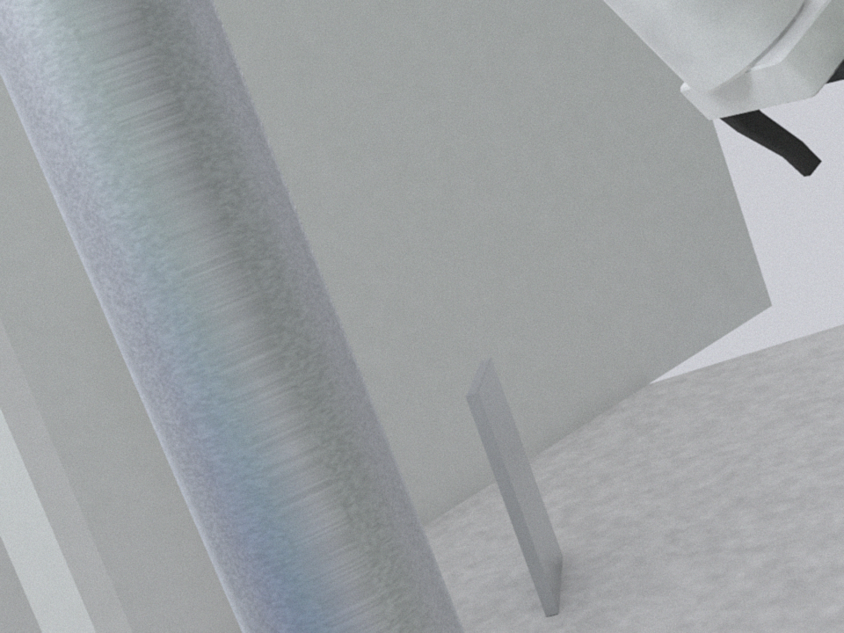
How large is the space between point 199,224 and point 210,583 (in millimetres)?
3305

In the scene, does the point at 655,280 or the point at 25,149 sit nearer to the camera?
the point at 25,149

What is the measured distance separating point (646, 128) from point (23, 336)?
2.768m

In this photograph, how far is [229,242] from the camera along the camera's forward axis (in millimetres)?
207

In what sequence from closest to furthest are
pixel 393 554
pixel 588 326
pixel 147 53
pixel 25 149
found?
1. pixel 147 53
2. pixel 393 554
3. pixel 25 149
4. pixel 588 326

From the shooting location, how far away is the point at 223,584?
0.229 metres

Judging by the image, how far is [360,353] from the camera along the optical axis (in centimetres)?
375.7

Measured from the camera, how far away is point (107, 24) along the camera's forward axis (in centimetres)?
19.9

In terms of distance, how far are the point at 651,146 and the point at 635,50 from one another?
0.413m

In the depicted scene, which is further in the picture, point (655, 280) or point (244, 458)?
point (655, 280)

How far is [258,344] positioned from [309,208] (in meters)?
3.523

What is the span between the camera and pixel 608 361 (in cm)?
446.0

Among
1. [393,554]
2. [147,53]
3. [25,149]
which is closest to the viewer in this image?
[147,53]

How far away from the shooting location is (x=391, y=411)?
3.809 metres

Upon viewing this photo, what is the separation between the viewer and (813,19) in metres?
0.528

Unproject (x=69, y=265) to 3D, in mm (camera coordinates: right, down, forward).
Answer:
(-1010, -147, 3196)

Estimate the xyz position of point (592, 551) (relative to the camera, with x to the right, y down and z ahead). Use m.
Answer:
(0.474, 0.655, 3.113)

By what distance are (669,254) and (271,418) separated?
15.321 feet

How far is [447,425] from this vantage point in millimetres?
3947

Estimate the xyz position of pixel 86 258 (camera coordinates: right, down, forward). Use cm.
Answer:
(-6.5, -1.1, 21.5)

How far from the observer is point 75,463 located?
10.327 feet

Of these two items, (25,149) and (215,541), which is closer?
(215,541)

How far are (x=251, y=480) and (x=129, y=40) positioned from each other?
3.30 inches
